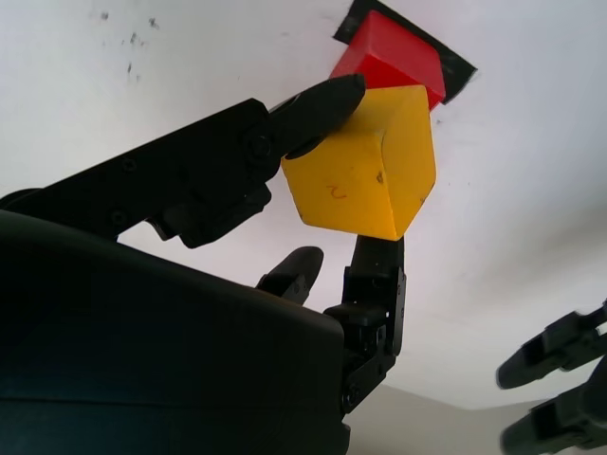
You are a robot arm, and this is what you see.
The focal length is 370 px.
**Question:** So how far away from us is the red block seen at (x=389, y=56) in this picture? No need to be exact.
**Answer:** roughly 18 cm

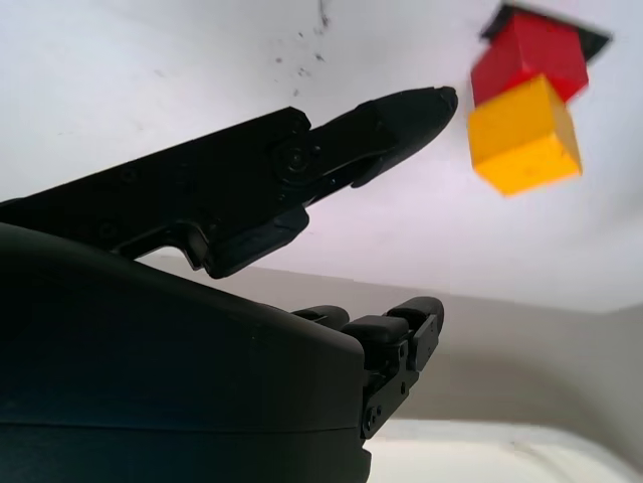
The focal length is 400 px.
**Question:** So how far away from us is the spot at pixel (x=523, y=109) in this picture? No need to be exact.
**Answer:** roughly 23 cm

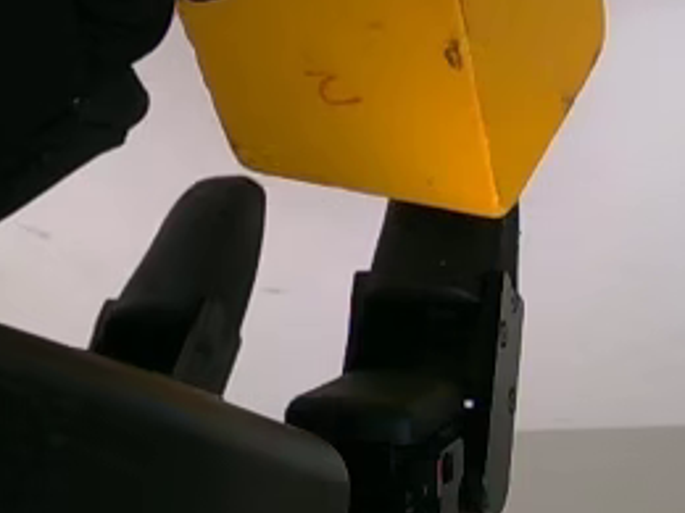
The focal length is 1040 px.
**Question:** So how far away from us is the spot at pixel (x=538, y=388) in this picture? No need to be exact.
**Answer:** roughly 64 cm

